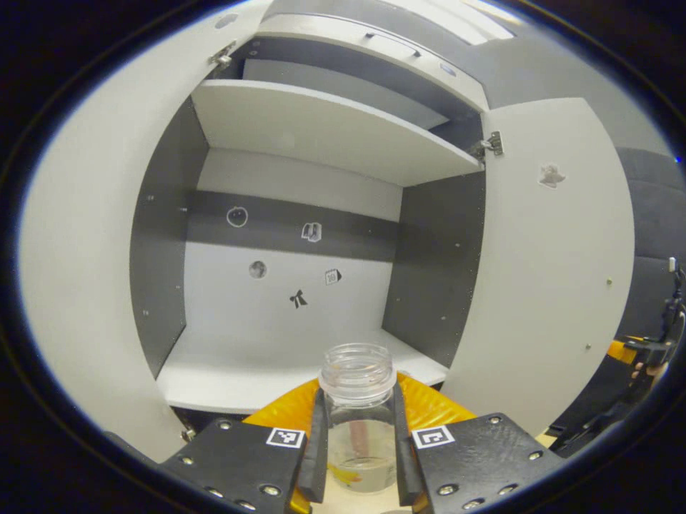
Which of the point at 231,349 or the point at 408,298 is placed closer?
the point at 231,349

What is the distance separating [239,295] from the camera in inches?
17.98

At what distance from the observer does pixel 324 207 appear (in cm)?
51.0

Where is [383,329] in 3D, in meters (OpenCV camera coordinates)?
(0.111, 0.228, 0.594)

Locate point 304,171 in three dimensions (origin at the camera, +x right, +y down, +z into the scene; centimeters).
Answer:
(-8.9, -22.2, 48.6)

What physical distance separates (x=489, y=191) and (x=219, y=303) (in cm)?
60.2

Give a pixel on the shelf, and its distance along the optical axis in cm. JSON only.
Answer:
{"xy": [323, 128], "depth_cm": 32.5}

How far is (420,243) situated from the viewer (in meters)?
0.509

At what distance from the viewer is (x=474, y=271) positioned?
0.357 meters

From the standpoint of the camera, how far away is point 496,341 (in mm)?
281

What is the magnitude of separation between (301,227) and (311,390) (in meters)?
0.422

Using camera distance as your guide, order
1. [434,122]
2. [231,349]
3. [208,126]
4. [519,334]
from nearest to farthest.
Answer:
1. [519,334]
2. [208,126]
3. [231,349]
4. [434,122]

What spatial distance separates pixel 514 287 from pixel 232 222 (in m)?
0.539

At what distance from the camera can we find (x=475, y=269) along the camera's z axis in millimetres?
356

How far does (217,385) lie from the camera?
0.814 ft

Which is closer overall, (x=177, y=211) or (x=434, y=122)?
(x=177, y=211)

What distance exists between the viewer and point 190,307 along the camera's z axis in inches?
16.35

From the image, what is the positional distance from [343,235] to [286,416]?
1.553 ft
